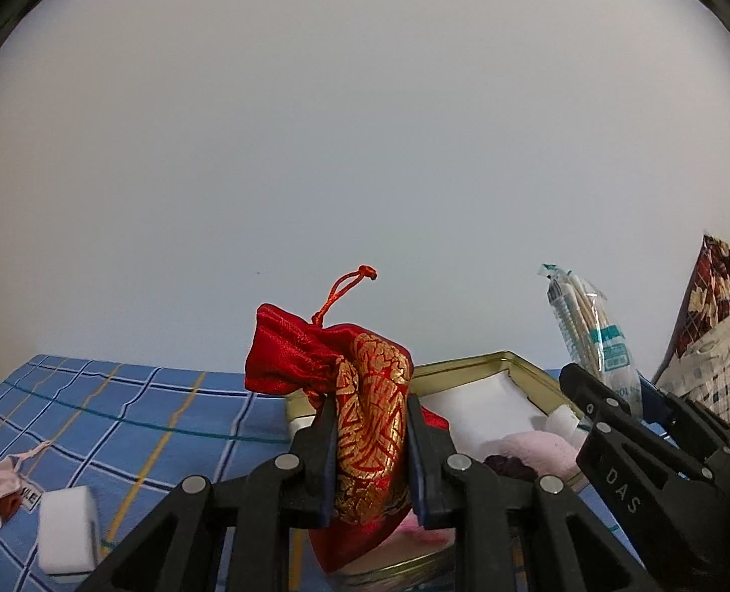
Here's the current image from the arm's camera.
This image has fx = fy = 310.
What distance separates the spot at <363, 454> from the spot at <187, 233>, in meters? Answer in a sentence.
The spot at <363, 454> and the spot at <187, 233> sit about 0.336 meters from each other.
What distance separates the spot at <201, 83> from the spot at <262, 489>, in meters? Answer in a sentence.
The spot at <201, 83> and the spot at <262, 489> sit about 0.401 meters from each other.
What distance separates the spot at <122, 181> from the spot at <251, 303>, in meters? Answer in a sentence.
The spot at <122, 181> and the spot at <251, 303> sit about 0.246 meters from each other.
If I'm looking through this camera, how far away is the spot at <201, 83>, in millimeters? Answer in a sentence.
The distance between the lens and the spot at <201, 83> is 264 millimeters.
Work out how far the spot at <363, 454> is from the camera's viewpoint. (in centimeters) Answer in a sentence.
The range from the camera to the spot at <363, 454> is 8.3 centimeters.
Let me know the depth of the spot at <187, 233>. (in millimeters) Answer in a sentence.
The spot at <187, 233> has a depth from the camera of 317 millimeters.
